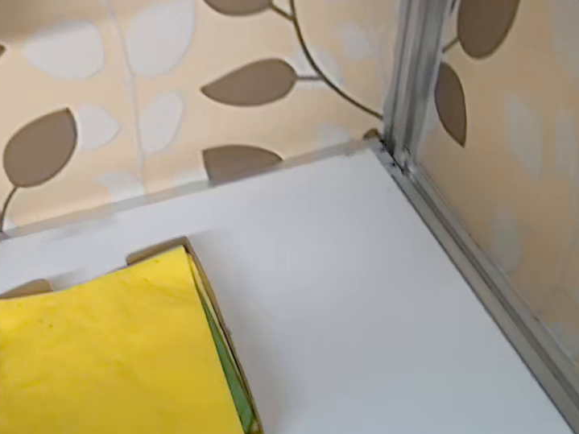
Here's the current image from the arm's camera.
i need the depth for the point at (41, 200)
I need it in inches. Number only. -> 24.6
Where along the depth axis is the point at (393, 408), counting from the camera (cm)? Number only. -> 46.4
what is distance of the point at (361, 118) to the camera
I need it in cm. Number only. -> 71.6
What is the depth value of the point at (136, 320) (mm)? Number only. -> 461
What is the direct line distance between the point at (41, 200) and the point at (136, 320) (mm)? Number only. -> 259
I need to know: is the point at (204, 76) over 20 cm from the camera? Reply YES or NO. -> YES.
